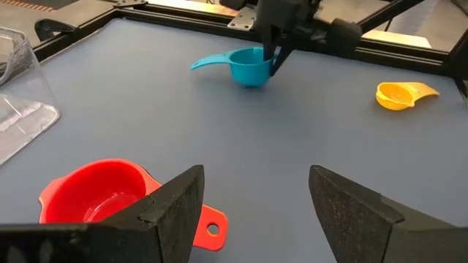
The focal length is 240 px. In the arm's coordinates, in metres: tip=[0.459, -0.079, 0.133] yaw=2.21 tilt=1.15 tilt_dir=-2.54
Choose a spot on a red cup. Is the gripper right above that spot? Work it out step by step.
Red cup: pixel (99, 193)
Where the gripper would land: below the picture
Offset right in the picture ≈ -0.121 m
Offset up in the picture ≈ 0.042 m
Picture right, in the arm's axes = (cos(yaw), sin(yaw)) = (cos(2.21), sin(2.21)) = (-0.597, 0.803)
Picture up, in the arm's axes = (-sin(yaw), cos(yaw)) = (-0.803, -0.597)
Move = offset right × picture right + offset up × picture up = -0.121 × (-0.597, 0.803) + 0.042 × (-0.803, -0.597) = (0.039, -0.122) m
Target = tip + move = (0.459, -0.079) + (0.039, -0.122) = (0.498, -0.201) m
Distance to move = √(0.039² + (-0.122)²) = 0.128 m
Lined up (within 0.02 m)? 0.128 ≥ 0.02, so no
